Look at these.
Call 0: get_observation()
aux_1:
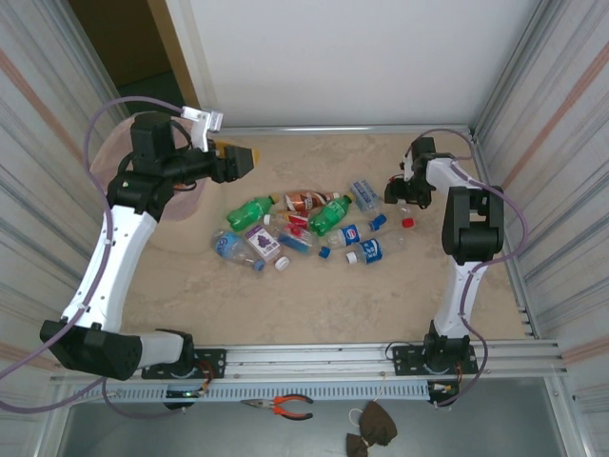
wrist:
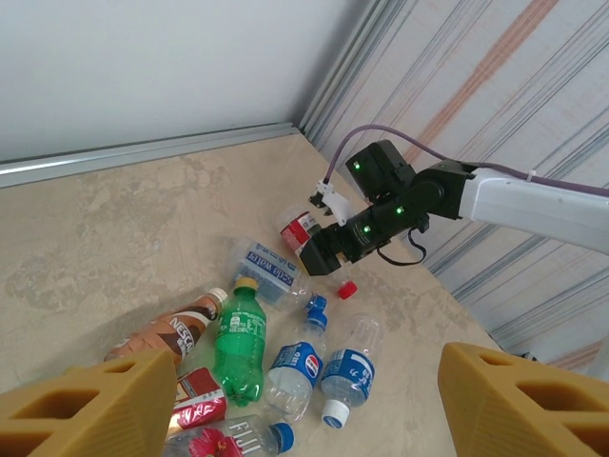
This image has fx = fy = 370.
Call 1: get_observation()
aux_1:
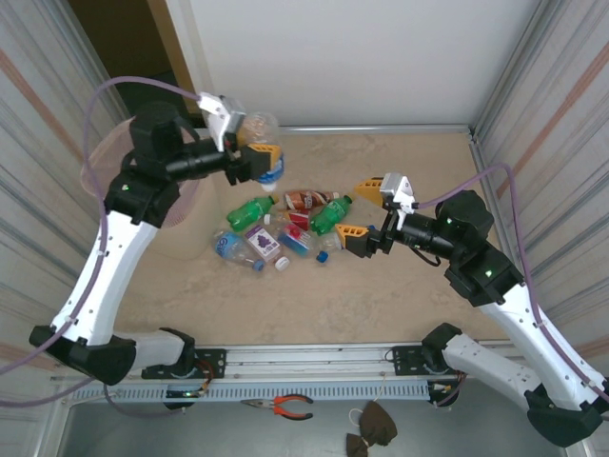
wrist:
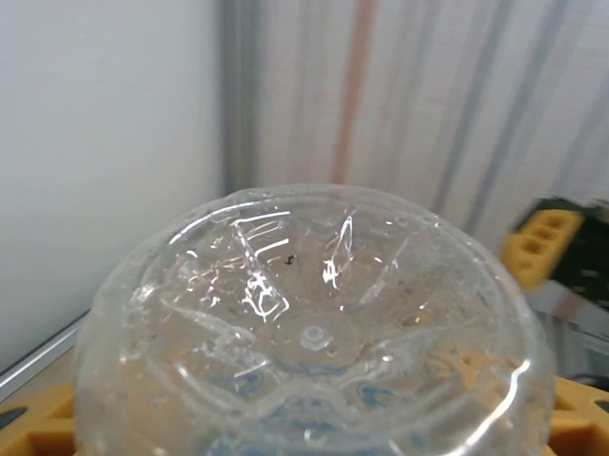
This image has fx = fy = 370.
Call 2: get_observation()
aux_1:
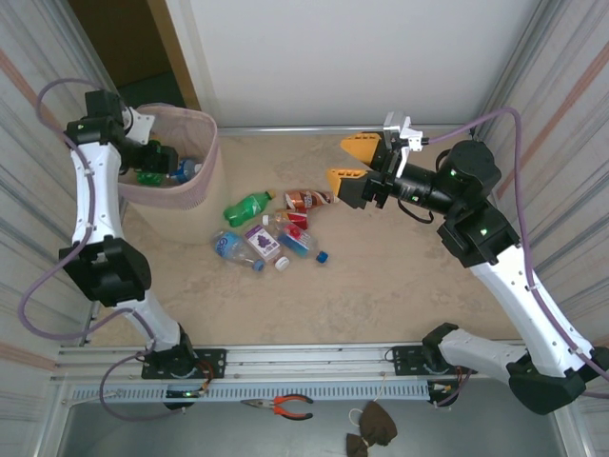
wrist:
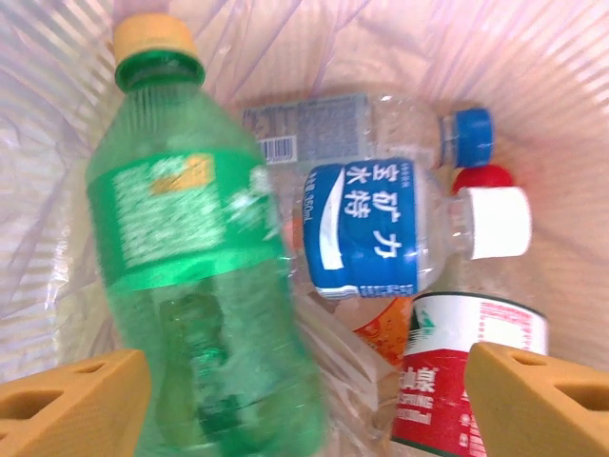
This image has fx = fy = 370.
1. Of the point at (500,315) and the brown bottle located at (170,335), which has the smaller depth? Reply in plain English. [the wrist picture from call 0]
That would be the brown bottle located at (170,335).
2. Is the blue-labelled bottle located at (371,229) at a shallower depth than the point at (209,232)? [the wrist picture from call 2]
No.
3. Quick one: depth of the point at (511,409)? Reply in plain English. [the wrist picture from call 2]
I'd say 75 mm.
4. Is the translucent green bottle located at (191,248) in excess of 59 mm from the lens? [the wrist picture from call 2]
Yes.
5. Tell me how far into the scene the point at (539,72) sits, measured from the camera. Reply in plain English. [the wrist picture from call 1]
589 mm or so.
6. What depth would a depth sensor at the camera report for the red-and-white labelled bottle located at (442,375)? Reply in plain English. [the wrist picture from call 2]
159 mm.
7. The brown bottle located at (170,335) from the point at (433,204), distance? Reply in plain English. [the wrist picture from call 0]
~339 mm
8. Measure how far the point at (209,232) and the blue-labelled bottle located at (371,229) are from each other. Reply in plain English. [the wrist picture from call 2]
It comes to 62 mm.
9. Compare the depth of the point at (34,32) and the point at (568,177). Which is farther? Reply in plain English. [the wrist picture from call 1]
It would be the point at (568,177).
